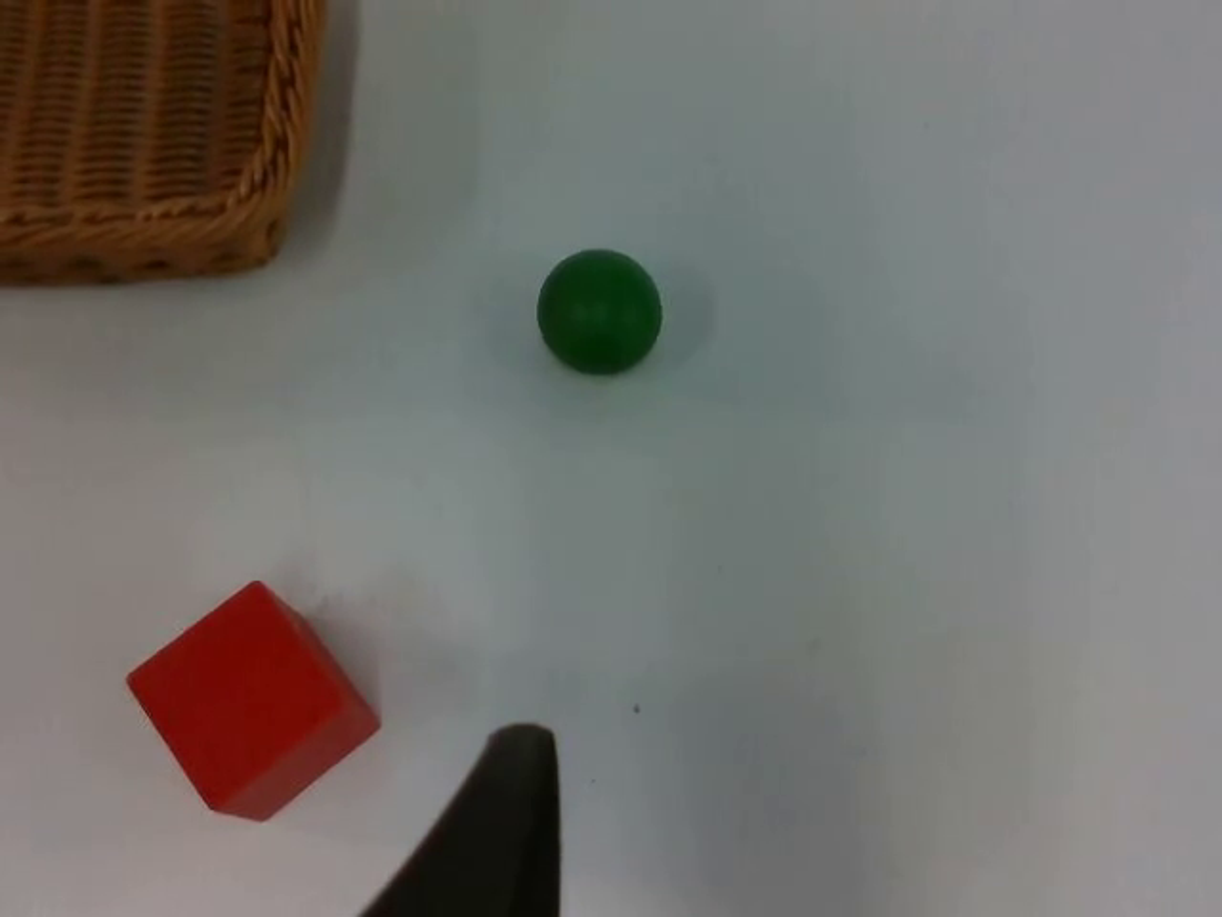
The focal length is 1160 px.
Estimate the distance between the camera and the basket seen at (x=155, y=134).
roughly 44.2 cm
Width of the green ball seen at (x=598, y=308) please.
roughly 4.3 cm
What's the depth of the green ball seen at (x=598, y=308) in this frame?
roughly 39.5 cm
